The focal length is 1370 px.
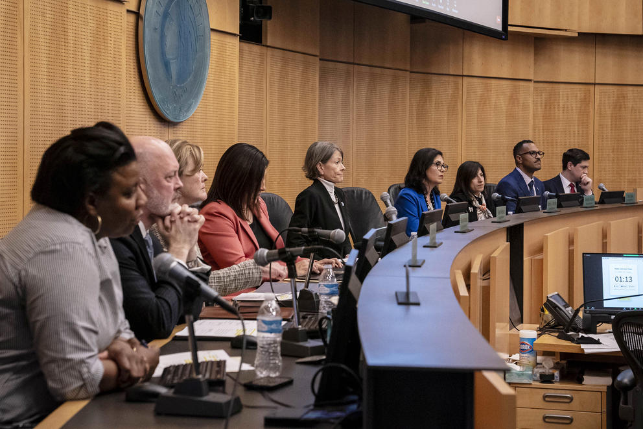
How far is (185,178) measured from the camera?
6.12m

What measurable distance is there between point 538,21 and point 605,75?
175 cm

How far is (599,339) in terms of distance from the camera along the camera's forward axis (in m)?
7.17

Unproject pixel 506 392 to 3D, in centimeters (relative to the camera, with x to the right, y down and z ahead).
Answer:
(34, 32, 250)

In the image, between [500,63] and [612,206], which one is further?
[500,63]

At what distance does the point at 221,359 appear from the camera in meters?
3.79

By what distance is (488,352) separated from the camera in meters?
2.33

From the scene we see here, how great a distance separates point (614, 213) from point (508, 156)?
646 cm

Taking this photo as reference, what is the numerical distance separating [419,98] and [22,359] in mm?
14261

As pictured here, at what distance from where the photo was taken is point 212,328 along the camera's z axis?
4543 mm

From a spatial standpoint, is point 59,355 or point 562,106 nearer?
point 59,355

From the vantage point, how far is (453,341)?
97.3 inches

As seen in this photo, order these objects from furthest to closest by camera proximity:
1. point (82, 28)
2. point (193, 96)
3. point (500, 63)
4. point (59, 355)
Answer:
point (500, 63) > point (193, 96) > point (82, 28) > point (59, 355)

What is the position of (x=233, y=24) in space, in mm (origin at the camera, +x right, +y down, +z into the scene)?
(-730, -1567, 11320)

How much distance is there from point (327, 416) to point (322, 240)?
596cm

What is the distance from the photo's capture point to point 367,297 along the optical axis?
3.32 metres

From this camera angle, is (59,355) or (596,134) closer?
(59,355)

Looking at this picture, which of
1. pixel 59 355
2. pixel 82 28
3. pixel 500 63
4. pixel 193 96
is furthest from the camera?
pixel 500 63

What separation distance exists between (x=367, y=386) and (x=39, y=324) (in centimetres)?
77

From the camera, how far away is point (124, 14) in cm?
848

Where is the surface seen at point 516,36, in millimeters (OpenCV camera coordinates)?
(2532, -2308, 17828)

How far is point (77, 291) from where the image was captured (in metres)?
2.90

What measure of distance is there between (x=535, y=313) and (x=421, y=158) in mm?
2216
